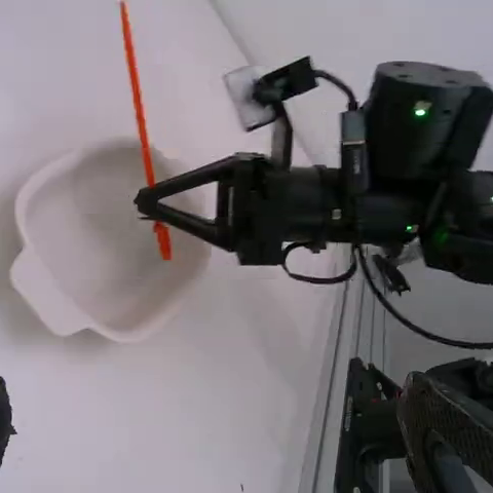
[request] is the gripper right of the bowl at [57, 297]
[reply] yes
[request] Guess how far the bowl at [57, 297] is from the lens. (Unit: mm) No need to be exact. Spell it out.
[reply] two hundred fifty-two millimetres
